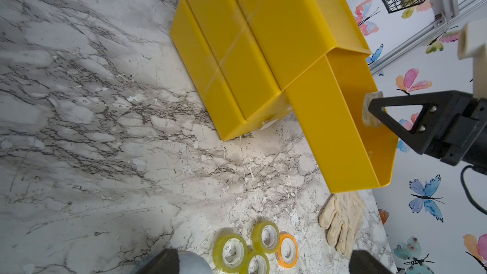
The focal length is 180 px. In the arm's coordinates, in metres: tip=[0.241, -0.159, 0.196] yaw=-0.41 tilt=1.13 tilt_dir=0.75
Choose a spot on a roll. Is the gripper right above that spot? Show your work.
Roll: pixel (229, 251)
Where the gripper would land: (191, 260)
Error right in the picture: about 0.083 m
Error up in the picture: about 0.012 m
Picture right, in the arm's axes = (cos(yaw), sin(yaw)) = (cos(-0.41), sin(-0.41)) = (0.917, -0.399)
Picture up, in the arm's axes = (-sin(yaw), cos(yaw)) = (0.399, 0.917)
Move = error right * picture right + error up * picture up = 0.083 * (0.917, -0.399) + 0.012 * (0.399, 0.917) = (0.081, -0.022) m
Target = tip + move = (0.241, -0.159) + (0.081, -0.022) = (0.322, -0.181) m
Length of the move = sqrt(0.081^2 + (-0.022)^2) = 0.084 m
Lined up (within 0.02 m)? 0.084 >= 0.02, so no
